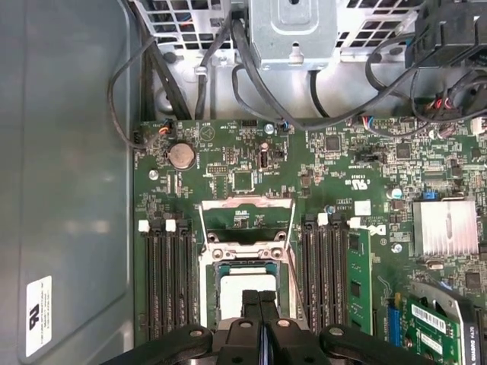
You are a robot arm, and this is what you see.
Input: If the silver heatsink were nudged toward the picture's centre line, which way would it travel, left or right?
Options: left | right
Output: left
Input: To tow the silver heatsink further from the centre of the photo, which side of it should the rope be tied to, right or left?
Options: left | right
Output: right
